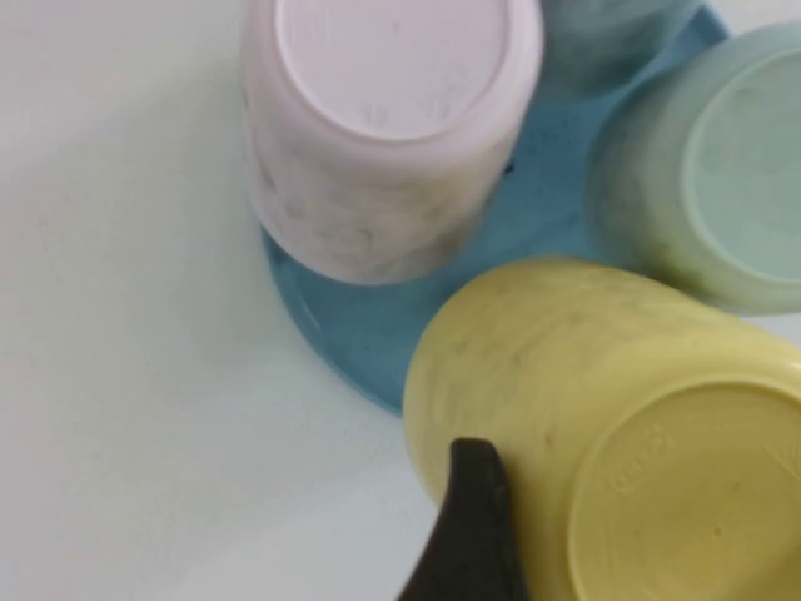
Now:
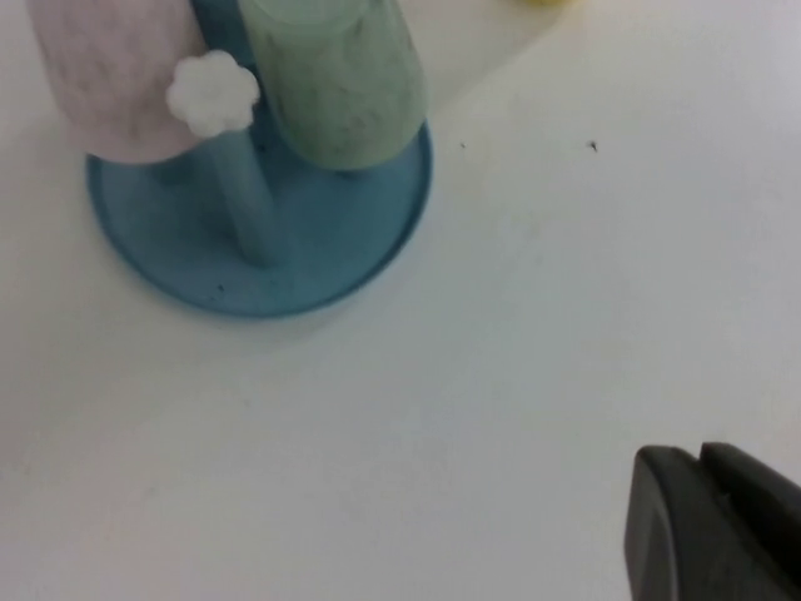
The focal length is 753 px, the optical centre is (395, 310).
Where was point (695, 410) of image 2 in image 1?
out of view
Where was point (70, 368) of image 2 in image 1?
[250, 458]
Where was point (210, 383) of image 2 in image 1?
[416, 500]
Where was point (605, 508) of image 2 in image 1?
out of view
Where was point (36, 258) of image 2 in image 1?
[210, 307]
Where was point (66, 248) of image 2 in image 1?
[248, 298]
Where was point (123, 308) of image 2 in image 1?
[316, 389]
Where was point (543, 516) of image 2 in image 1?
out of view
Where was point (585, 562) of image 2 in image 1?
out of view
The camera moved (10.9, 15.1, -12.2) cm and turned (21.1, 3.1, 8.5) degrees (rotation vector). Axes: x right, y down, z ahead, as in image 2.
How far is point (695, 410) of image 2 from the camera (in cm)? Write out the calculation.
Same point in image 1: out of view, so can't triangulate
Depth by eye ≈ 39.6 cm
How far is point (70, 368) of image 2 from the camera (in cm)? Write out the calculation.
Same point in image 1: (250, 458)
Lens distortion: small
With the camera's turn undone = (250, 458) rotated by (-21.1, -3.1, -8.5) degrees = (230, 817)
Shift in y = 817 − 368 = 449 px
Pixels from centre = 817 − 310 = 507 px
Depth = (focal length × move down − pixels from centre × move ahead) ÷ shift = (753 × 15.1 − 507 × (-12.2)) ÷ 449 = (11370.3 − (-6185.4)) ÷ 449 = 17555.7 ÷ 449 = 39.1 cm
